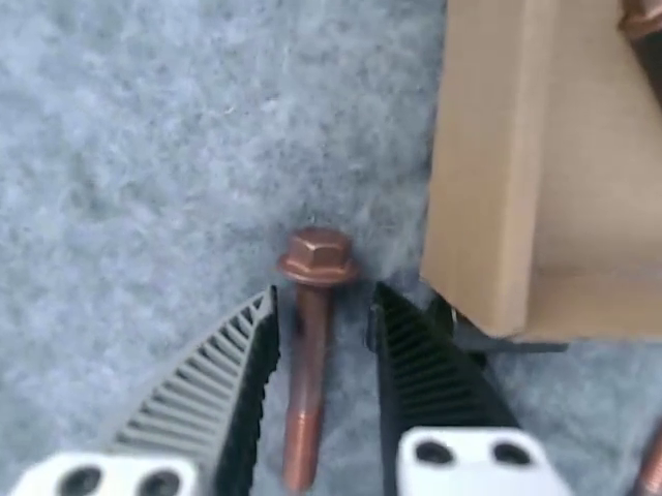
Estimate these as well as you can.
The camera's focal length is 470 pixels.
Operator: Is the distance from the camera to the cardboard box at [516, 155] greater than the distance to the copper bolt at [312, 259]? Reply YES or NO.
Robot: NO
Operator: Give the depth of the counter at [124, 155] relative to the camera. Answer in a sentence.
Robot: From the viewpoint of this photo, the counter at [124, 155] is 117 millimeters away.
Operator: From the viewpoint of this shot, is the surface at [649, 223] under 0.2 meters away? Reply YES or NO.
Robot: YES
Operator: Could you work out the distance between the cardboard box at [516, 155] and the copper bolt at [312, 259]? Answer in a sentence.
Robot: The actual distance between the cardboard box at [516, 155] and the copper bolt at [312, 259] is close to 52 millimeters.
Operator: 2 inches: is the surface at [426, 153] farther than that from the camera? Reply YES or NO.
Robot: YES
